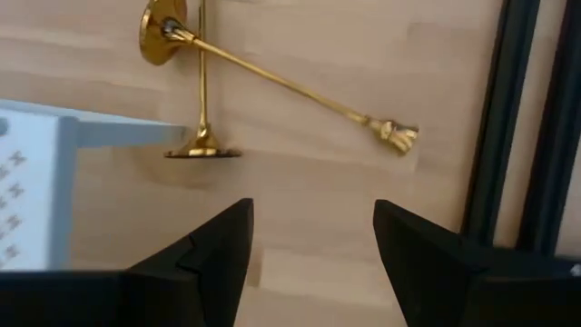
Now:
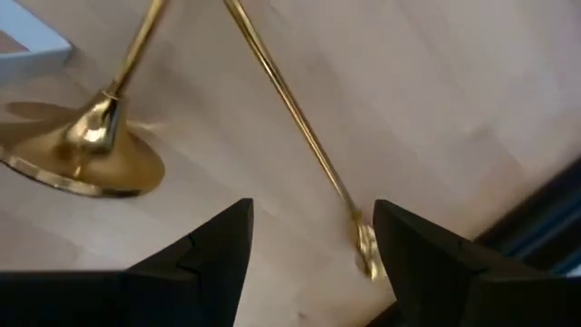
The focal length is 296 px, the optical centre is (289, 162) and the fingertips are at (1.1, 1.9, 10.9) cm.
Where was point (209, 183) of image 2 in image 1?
[274, 157]
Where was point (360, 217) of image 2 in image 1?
[369, 120]
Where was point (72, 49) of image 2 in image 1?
[183, 127]
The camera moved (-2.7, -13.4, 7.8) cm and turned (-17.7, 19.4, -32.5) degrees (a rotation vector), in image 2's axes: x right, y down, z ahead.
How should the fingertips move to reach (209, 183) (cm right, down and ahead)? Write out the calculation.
Match in image 1: (274, 157)
Lens distortion: small
Without the rotation = (274, 157) rotated by (17.7, -19.4, 32.5) degrees = (203, 23)
Shift in y = 23 - 183 = -160 px
Pixels from centre = 23 - 162 = -139 px
Depth = (focal length * move down - pixels from centre * move ahead) / shift = (296 * (-13.4) - (-139) * 7.8) / (-160) = (-3966.4 - (-1084.2)) / (-160) = -2882.2 / (-160) = 18.0 cm
Right of the camera = (x - centre x) * depth / focal length = (209 - 289) * 18.0 / 296 = -4.9 cm
Down from the camera = (y - centre y) * depth / focal length = (183 - 162) * 18.0 / 296 = 1.3 cm
From the fingertips = (right, down, depth) - fingertips = (-4.9, 1.3, 18.0) - (1.1, 1.9, 10.9) = (-6.0, -0.6, 7.1) cm
Between the fingers? no
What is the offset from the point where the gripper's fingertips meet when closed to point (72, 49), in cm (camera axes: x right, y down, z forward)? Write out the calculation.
Match in image 1: (183, 127)
Lens distortion: small
Without the rotation = (183, 127) rotated by (17.7, -19.4, 32.5) degrees = (111, -94)
Shift in y = -94 - 49 = -143 px
Pixels from centre = -94 - 162 = -256 px
Depth = (focal length * move down - pixels from centre * move ahead) / shift = (296 * (-13.4) - (-256) * 7.8) / (-143) = (-3966.4 - (-1996.8)) / (-143) = -1969.6 / (-143) = 13.8 cm
Right of the camera ≈ -10.3 cm
Down from the camera ≈ -5.3 cm
From the fingertips = (right, down, depth) - fingertips = (-10.3, -5.3, 13.8) - (1.1, 1.9, 10.9) = (-11.4, -7.2, 2.9) cm
Between the fingers? no
